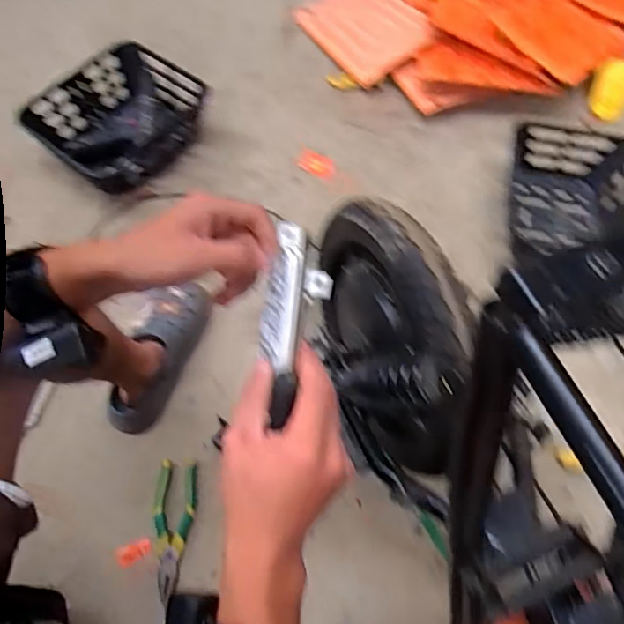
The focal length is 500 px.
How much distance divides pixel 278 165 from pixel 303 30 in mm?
542

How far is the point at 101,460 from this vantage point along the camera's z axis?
0.83 meters

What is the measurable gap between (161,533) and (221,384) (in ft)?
0.85

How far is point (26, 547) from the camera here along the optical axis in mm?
741

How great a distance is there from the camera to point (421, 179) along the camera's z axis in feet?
3.82

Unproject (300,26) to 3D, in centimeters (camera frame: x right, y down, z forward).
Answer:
(-3.1, -80.3, 141.6)

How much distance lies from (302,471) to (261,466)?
0.03 meters

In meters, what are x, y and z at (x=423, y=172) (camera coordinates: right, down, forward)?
(0.258, -0.323, 1.166)

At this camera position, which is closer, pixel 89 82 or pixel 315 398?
pixel 315 398

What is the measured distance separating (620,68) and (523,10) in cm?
28.9

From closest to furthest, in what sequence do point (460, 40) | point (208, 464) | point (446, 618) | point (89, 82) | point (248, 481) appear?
1. point (248, 481)
2. point (446, 618)
3. point (208, 464)
4. point (89, 82)
5. point (460, 40)

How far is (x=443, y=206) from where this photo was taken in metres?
1.15

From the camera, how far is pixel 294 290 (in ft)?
1.16

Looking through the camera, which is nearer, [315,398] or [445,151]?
[315,398]

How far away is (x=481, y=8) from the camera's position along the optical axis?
1269 mm

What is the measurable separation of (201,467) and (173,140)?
69.6 centimetres

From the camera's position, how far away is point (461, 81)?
1.20 metres

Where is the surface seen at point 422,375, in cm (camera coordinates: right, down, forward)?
(8.7, 5.0, 39.9)

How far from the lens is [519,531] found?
54.1 cm

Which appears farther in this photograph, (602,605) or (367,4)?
(367,4)

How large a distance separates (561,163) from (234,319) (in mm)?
788

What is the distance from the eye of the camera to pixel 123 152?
1084 millimetres

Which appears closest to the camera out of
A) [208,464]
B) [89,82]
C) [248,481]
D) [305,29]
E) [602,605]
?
[248,481]
